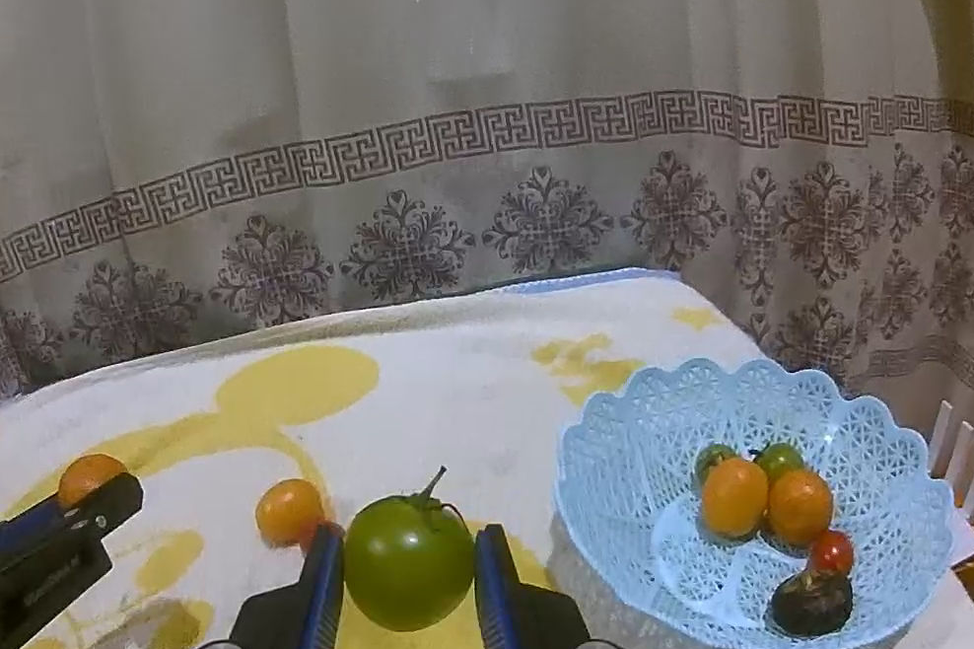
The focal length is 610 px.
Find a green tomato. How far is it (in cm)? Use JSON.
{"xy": [407, 545], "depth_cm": 11.9}
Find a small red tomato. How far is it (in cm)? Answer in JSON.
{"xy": [829, 554], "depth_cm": 23.8}
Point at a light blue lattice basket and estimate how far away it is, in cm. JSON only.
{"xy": [626, 465], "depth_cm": 32.7}
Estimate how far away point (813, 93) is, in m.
0.471
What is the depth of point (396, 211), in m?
0.616
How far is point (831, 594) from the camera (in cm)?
21.1
